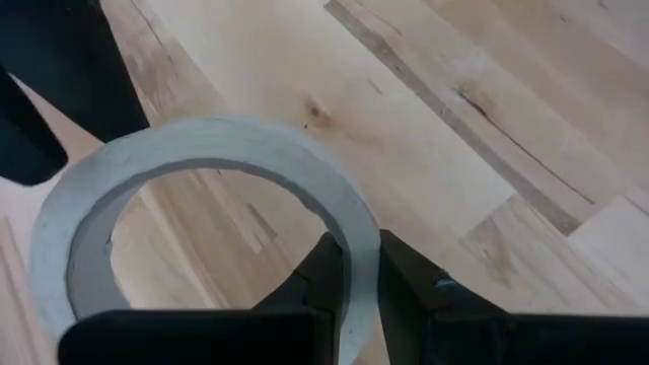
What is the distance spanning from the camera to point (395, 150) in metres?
0.189

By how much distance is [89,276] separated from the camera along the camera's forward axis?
0.316 ft

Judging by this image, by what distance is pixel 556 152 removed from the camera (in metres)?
0.168

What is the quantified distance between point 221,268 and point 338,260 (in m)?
0.143

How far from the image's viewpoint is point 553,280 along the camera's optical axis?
0.520 ft

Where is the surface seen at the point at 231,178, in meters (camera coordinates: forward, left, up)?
(0.211, 0.061, 0.004)

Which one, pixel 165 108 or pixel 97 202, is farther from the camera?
pixel 165 108

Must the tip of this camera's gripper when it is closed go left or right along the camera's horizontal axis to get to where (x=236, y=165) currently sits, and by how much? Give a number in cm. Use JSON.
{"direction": "left", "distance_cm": 3.4}

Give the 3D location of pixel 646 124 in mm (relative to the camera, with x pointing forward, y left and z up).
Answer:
(161, -159, 30)

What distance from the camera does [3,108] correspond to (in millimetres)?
63

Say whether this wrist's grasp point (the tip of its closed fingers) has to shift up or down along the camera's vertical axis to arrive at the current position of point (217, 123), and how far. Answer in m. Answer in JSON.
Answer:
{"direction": "up", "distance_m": 0.033}

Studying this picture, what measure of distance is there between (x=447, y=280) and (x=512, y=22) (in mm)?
181

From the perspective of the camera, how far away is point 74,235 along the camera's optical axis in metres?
0.086

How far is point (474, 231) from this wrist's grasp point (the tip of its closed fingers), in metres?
0.092

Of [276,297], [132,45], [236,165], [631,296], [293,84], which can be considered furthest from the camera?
[132,45]

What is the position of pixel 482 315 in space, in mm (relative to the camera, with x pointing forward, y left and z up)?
(54, -26, -22)

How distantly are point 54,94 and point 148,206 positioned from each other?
140 millimetres

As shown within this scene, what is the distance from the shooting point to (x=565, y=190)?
16.4cm

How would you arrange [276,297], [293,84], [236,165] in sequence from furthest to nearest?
[293,84]
[236,165]
[276,297]

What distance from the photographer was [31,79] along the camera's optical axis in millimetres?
95

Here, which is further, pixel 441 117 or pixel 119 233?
pixel 119 233

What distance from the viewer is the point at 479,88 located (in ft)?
0.603

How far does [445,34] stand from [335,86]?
72 millimetres

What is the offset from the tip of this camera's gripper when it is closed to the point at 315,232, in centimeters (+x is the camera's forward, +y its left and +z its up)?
(8.2, 1.6, -1.0)

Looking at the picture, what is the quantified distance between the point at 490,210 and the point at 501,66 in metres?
0.082

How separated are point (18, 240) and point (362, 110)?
27.4cm
